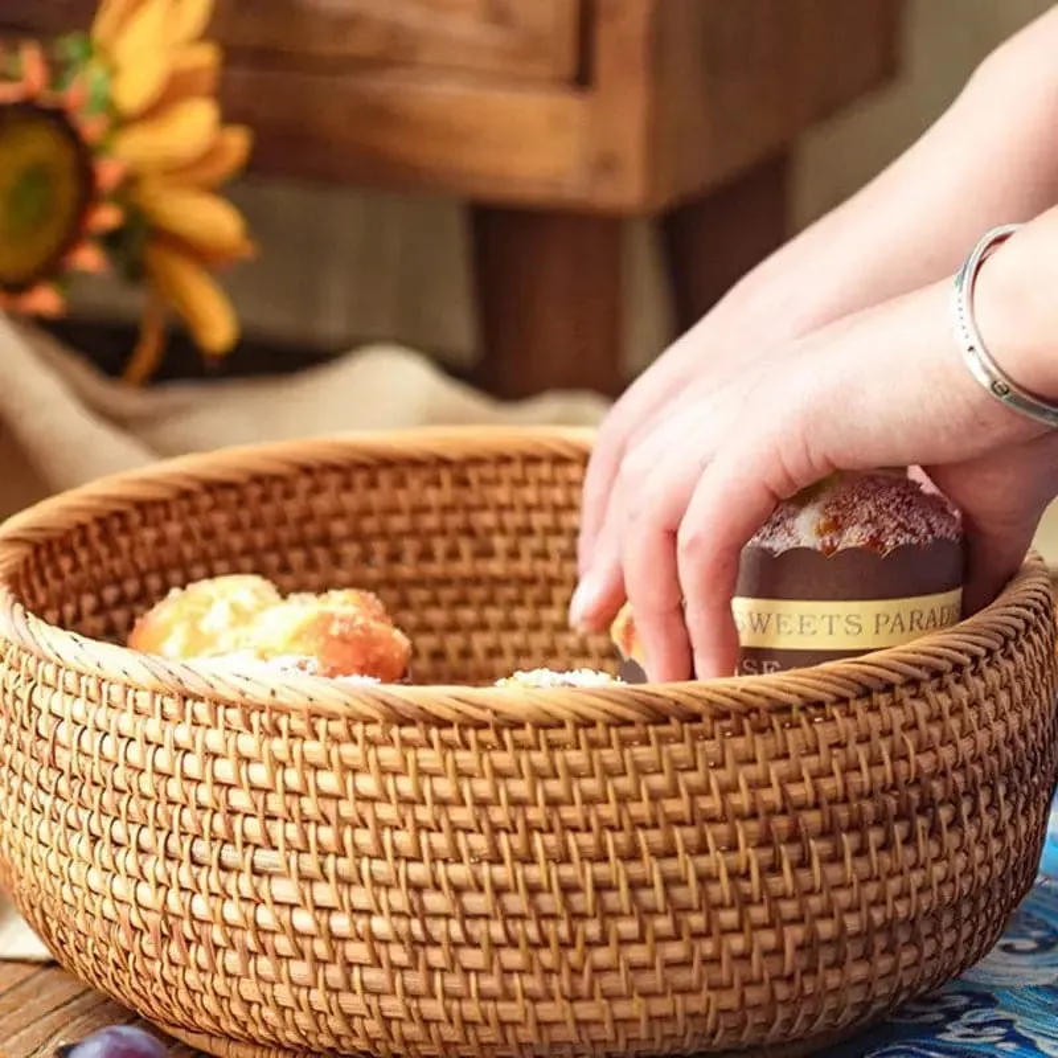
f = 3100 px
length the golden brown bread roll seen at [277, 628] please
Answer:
0.3 feet
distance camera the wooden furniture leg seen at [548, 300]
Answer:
5.2 feet
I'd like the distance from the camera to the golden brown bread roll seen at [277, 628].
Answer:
3.2 feet
